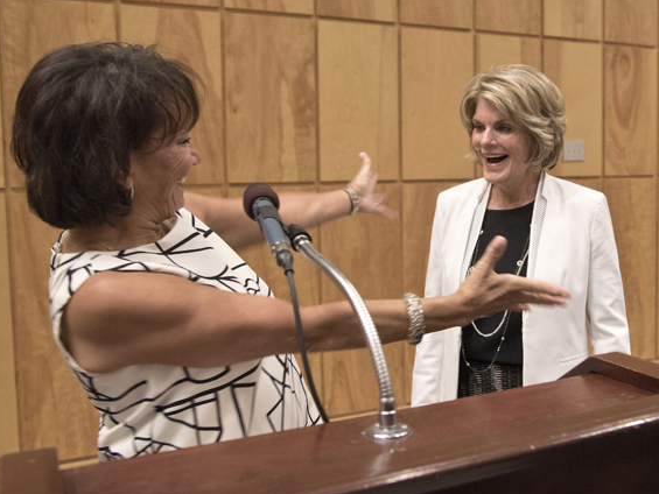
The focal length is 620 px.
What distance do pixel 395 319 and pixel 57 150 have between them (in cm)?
66

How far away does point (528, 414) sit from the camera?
98 cm

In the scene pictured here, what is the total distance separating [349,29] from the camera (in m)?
3.51

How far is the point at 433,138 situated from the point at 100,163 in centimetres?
295

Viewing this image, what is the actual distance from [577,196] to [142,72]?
59.6 inches

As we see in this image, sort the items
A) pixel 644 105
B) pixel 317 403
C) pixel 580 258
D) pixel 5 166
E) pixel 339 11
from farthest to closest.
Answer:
pixel 644 105 → pixel 339 11 → pixel 5 166 → pixel 580 258 → pixel 317 403

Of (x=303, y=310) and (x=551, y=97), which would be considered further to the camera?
(x=551, y=97)

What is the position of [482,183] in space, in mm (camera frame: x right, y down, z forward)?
(561, -233, 2257)

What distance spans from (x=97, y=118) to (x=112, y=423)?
55 centimetres

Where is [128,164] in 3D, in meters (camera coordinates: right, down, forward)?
(-0.36, -0.15, 1.12)

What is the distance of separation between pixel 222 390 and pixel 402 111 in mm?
2869

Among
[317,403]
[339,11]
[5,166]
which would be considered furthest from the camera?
[339,11]

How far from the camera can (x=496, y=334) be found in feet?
6.56

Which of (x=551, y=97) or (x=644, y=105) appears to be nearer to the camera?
(x=551, y=97)

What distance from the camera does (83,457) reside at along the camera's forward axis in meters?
3.12

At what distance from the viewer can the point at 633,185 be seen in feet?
14.3

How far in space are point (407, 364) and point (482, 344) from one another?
1.83 metres

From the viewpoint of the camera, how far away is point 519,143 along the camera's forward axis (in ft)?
6.95

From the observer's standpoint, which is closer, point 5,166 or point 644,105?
point 5,166

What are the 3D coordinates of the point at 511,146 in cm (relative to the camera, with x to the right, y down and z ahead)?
(63, -35, 211)

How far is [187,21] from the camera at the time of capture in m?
3.15

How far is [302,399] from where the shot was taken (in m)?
1.28

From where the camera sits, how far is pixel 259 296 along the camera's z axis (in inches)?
42.7
